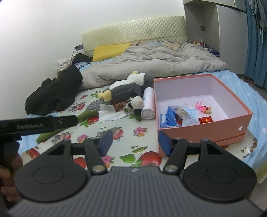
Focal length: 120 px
<question>Along the optical axis, what's the offset from the face mask located at x=193, y=112 to the grey-and-white penguin plush located at x=126, y=89 in centimetres? Number only.</question>
<answer>9.4</answer>
<question>What is the Euclidean distance between point x=106, y=98 and the red packet located at x=205, y=119 in centimetres? Number only.</question>
<answer>43.5</answer>
<question>Give me the depth of the pink open box located at x=216, y=126. Use centimetres. Number only.</question>
<answer>27.5</answer>
<question>Where along the depth axis is the white roll located at x=148, y=104, counting from the camera in centimetres? Number only.</question>
<answer>52.0</answer>
<question>Point x=121, y=48 to the face mask located at x=193, y=112, how far in centimetres? Number only.</question>
<answer>167.1</answer>
<question>Is point x=106, y=98 at a shallower depth than point x=225, y=140? Answer yes or no.</question>
<answer>No.</answer>
